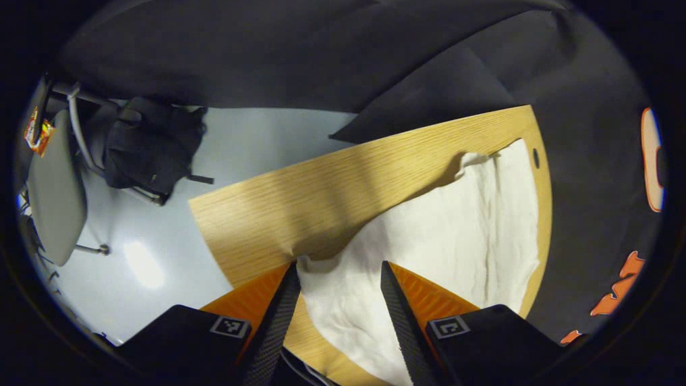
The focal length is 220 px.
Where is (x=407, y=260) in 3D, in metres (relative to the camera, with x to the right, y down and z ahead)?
(0.056, 0.067, 0.174)

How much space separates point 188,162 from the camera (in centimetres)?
58.4

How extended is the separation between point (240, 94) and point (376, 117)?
0.458 m

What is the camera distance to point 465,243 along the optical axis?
0.208 m

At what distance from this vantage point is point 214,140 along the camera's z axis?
649 millimetres

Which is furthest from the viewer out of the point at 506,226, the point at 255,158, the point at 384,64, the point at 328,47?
the point at 255,158

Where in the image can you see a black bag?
(151, 147)

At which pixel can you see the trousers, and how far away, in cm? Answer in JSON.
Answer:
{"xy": [448, 238], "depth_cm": 19.4}

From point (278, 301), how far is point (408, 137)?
6.59 inches

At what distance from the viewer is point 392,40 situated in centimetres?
34.0

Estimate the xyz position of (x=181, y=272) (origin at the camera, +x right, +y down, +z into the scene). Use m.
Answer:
(-0.591, 0.345, 0.583)

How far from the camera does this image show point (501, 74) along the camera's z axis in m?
0.357

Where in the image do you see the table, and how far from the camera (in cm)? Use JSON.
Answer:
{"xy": [286, 204], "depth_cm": 13.4}

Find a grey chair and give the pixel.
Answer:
[56,191]

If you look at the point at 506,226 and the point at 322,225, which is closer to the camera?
the point at 322,225

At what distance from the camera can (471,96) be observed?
1.552 ft

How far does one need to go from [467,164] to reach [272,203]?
0.201m

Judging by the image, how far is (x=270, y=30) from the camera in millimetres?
281

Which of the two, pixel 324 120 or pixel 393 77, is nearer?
pixel 393 77

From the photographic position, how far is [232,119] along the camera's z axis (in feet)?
2.200

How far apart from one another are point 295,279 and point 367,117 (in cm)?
66.3
